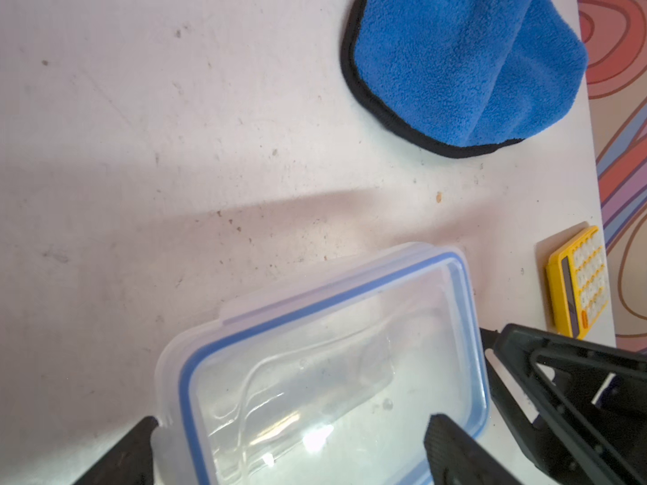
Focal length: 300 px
gripper approach distance the yellow calculator at pixel x=576, y=271 (millimeters) ... 193
the blue cloth at pixel x=475, y=68 distance from fingertips (millimeters) ... 220
the yellow calculator at pixel x=576, y=271 horizontal side vs hand ... right
